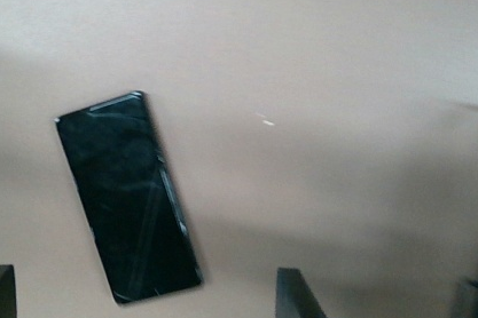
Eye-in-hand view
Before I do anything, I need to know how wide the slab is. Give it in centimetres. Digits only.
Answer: 7.4
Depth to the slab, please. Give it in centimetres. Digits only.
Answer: 34.4
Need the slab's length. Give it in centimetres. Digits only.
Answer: 16.2
